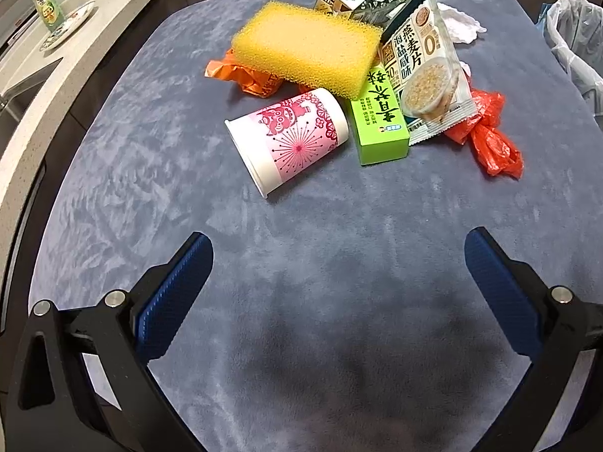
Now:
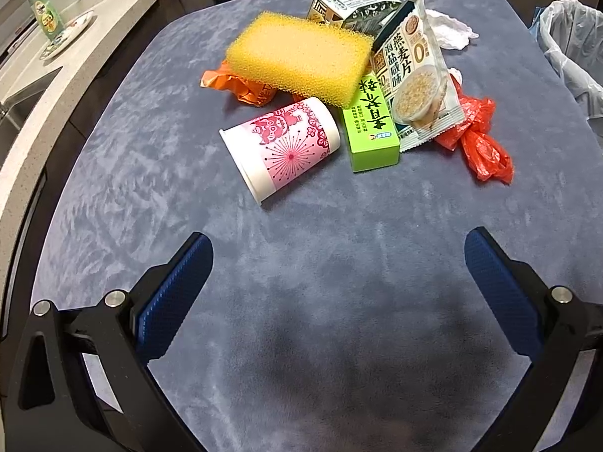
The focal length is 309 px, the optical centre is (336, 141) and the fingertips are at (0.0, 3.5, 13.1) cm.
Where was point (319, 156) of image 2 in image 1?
[327, 148]
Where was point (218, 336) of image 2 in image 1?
[222, 332]
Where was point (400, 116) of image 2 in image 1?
[409, 108]
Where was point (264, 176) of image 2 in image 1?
[271, 167]
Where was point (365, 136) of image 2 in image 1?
[374, 128]
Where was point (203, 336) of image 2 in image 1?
[206, 332]
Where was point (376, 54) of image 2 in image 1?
[384, 46]
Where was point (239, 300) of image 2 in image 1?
[243, 295]
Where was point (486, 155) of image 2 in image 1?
[497, 149]
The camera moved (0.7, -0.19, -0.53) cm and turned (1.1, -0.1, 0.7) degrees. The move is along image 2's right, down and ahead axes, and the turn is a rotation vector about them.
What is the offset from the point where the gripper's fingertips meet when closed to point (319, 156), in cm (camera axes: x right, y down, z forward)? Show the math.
Match in image 1: (327, 148)
Lens distortion: small
With the camera's turn undone = (327, 148) rotated by (-1.1, 0.1, -0.7) degrees = (328, 154)
Disparity in x = 328 - 319 = 9 px, too small to triangulate
Estimated depth ≈ 25.0 cm
Right of the camera = (x - centre x) * depth / focal length = (319 - 336) * 25.0 / 309 = -1.4 cm
Down from the camera = (y - centre y) * depth / focal length = (156 - 141) * 25.0 / 309 = 1.2 cm
From the fingertips = (right, down, depth) - fingertips = (-1.4, 1.2, 25.0) - (0.0, 3.5, 13.1) = (-1.4, -2.3, 11.9) cm
Is that point where the fingertips would close? no
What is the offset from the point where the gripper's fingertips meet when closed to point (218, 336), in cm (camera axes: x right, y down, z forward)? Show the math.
Match in image 1: (222, 332)
Lens distortion: too large to triangulate
Estimated depth ≈ 19.0 cm
Right of the camera ≈ -9.0 cm
Down from the camera ≈ 15.0 cm
From the fingertips = (right, down, depth) - fingertips = (-9.0, 15.0, 19.0) - (0.0, 3.5, 13.1) = (-9.0, 11.5, 5.9) cm
Is that point where the fingertips would close? no
